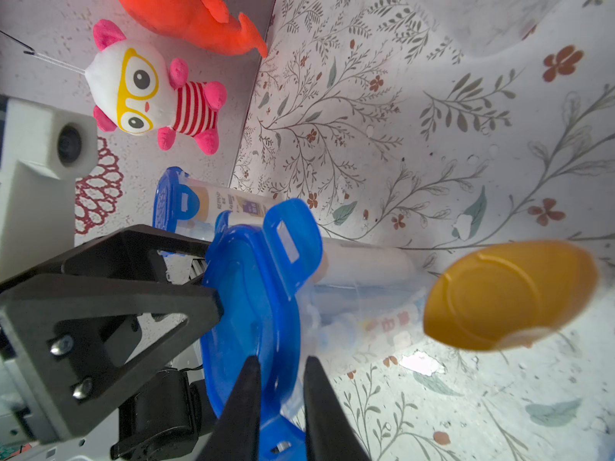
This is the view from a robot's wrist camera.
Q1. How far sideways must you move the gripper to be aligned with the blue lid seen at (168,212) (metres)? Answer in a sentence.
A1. Measured sideways from the fingers, the position of the blue lid seen at (168,212) is 0.113 m left.

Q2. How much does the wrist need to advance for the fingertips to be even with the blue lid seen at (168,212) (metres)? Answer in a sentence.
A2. To be level with the blue lid seen at (168,212), the gripper must still advance 0.166 m.

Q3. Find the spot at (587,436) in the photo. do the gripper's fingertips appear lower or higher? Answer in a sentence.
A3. In the photo, the gripper's fingertips appear higher than the spot at (587,436).

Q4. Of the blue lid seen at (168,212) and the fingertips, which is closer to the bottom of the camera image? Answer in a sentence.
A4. The fingertips are closer to the bottom edge than the blue lid seen at (168,212).

